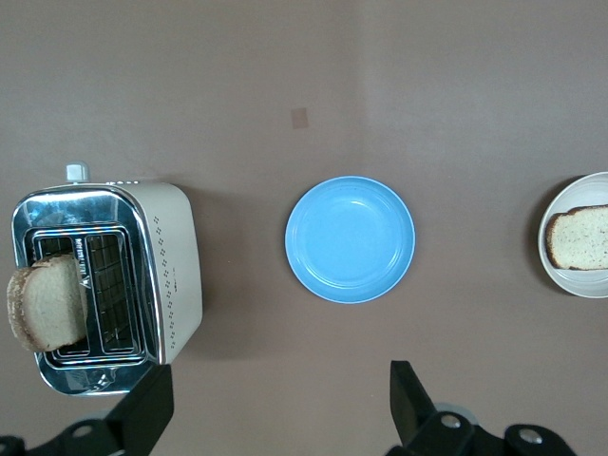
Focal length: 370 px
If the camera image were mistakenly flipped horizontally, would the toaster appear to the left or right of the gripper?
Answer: Right.
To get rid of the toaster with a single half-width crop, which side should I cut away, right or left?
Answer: Left.
